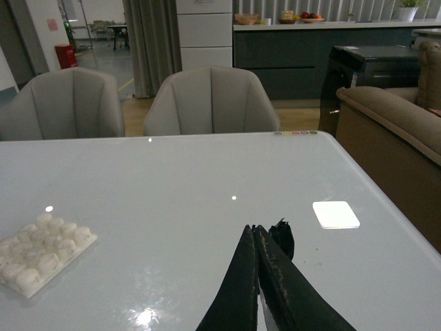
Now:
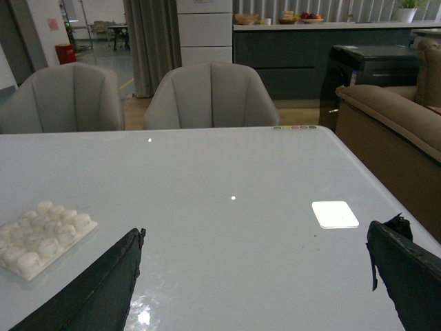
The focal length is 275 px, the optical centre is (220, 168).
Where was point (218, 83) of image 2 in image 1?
[218, 88]
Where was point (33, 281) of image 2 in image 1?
[33, 298]
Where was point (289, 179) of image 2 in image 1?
[290, 188]
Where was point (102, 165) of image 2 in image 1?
[102, 174]
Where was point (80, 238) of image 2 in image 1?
[80, 253]
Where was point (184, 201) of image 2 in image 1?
[184, 211]
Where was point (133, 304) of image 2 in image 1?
[133, 323]
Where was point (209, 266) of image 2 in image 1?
[209, 282]
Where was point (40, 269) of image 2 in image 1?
[40, 286]
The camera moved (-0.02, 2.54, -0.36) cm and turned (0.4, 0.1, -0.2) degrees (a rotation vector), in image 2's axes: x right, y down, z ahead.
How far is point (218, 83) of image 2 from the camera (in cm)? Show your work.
Same point in image 1: (218, 88)
Lens distortion: small
With the camera's turn undone = (218, 88) rotated by (-0.4, -0.1, 0.2) degrees = (218, 90)
Disparity in y = 90 - 83 = 7 px, too small to triangulate
Depth ≈ 100.2 cm
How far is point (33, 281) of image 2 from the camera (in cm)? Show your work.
Same point in image 1: (33, 298)
Lens distortion: small
With the camera's turn undone = (33, 298) rotated by (-0.4, -0.1, 0.2) degrees = (31, 300)
Disparity in y = 300 - 281 = 19 px
Pixels from centre = 300 - 168 = 132 px
Depth = (focal length × move down - pixels from centre × move ahead) / disparity = (275 × 2.54 - 132 × (-0.36)) / 19 = (698.5 - (-47.52)) / 19 = 746.02 / 19 = 39.3 cm
